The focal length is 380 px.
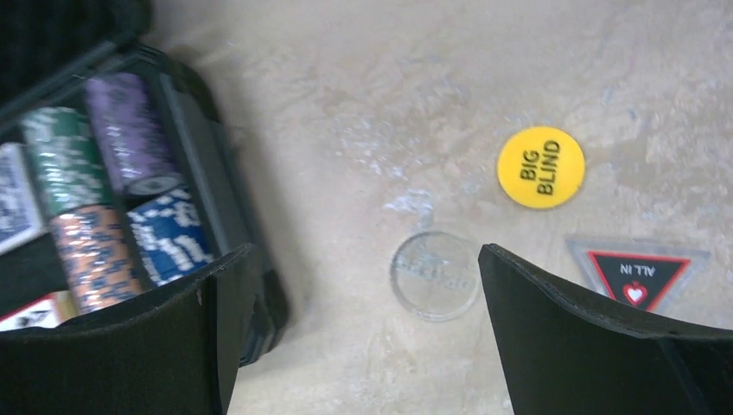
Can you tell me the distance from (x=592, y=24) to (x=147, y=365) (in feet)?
0.902

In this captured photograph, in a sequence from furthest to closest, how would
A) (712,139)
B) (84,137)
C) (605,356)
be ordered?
(84,137) > (712,139) > (605,356)

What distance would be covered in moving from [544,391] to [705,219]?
0.632 feet

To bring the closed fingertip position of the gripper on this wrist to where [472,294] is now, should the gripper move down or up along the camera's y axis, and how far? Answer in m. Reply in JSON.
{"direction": "down", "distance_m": 0.036}

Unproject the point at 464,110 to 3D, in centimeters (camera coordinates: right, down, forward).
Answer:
(5.9, -6.7, 24.2)

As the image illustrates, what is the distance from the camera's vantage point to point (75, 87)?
243 mm

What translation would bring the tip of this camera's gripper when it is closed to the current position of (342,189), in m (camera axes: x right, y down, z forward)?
(-0.020, -0.032, 0.109)

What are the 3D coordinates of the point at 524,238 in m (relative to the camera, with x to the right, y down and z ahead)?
(0.094, 0.015, 0.234)

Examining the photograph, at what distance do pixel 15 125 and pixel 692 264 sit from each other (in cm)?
43.9

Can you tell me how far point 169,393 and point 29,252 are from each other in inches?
9.78

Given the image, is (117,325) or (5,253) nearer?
(117,325)

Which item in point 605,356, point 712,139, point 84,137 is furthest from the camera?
point 84,137

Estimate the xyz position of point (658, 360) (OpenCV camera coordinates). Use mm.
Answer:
(44, 23, 57)

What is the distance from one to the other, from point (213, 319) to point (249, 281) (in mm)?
32

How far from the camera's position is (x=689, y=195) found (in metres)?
0.214

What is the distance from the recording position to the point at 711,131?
212 mm

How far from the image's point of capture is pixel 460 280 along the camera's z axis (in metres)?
0.242

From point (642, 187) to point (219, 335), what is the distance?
0.238 m

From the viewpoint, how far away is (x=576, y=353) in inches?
3.12

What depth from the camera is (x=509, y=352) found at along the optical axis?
4.65 inches

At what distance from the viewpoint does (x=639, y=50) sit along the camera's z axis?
0.220 meters

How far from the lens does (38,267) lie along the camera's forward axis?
0.811 ft

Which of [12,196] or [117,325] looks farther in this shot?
[12,196]

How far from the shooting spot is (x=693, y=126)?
8.42 inches

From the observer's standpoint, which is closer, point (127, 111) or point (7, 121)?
point (127, 111)

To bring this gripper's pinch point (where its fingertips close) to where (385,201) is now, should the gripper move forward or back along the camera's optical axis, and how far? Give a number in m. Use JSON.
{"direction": "forward", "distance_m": 0.103}

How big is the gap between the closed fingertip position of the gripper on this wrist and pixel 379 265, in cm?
10.6
